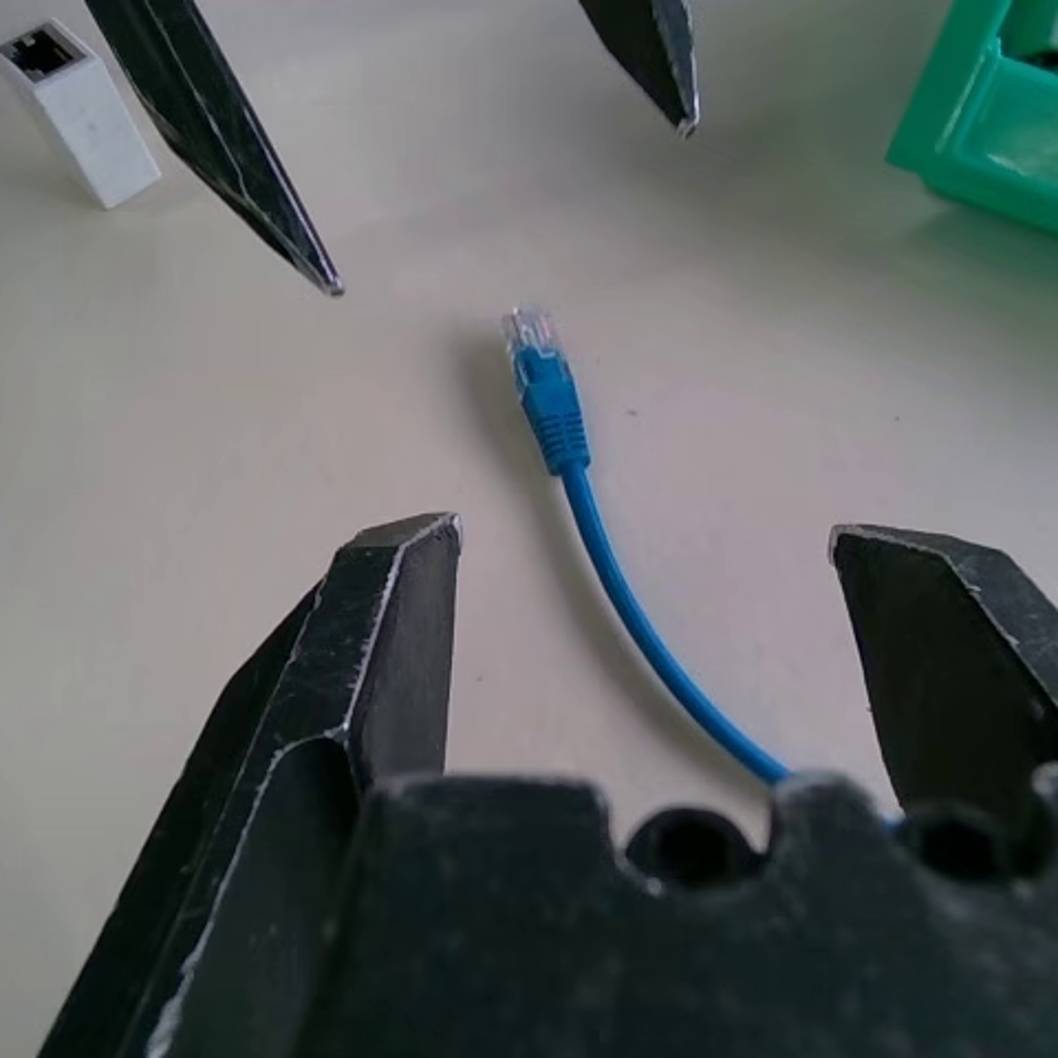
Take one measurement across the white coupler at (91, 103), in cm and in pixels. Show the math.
Real span: about 2.0 cm
Opposite edges: (48, 134), (115, 87)
Span in the image = sqrt((115 - 48)^2 + (134 - 87)^2) = 82 px
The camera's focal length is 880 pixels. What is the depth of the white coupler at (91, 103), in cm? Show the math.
Depth = focal length * real span / span in the image = 880 * 2.0 / 82 = 21.5 cm
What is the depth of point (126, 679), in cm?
17.9
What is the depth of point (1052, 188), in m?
0.204
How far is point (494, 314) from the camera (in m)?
0.213
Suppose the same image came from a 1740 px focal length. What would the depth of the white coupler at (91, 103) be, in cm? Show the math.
Depth = focal length * real span / span in the image = 1740 * 2.0 / 82 = 42.4 cm
